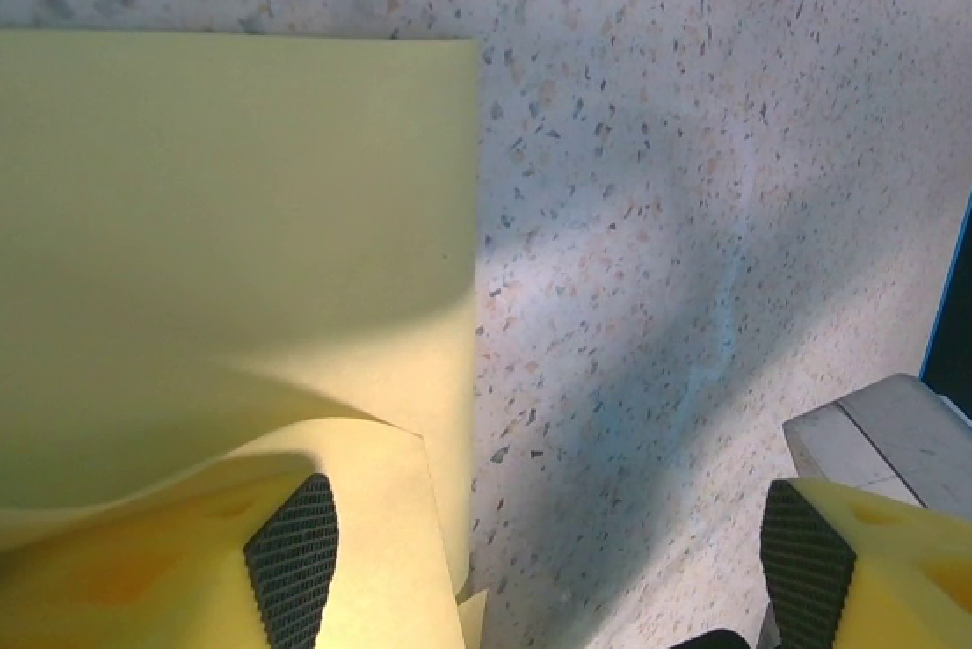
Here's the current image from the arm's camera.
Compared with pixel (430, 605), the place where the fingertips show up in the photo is higher.
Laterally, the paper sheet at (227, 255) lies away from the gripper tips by 37mm to the left.
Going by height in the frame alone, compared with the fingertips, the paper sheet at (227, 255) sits higher.
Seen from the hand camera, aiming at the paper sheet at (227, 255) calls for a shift up.
